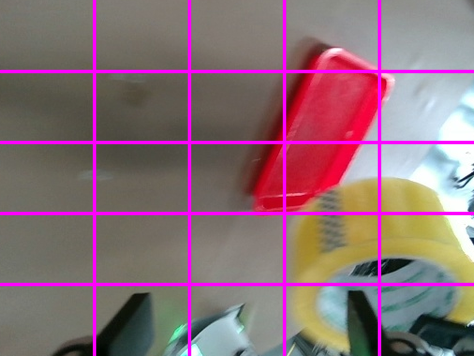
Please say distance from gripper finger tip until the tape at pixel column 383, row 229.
3.0 inches

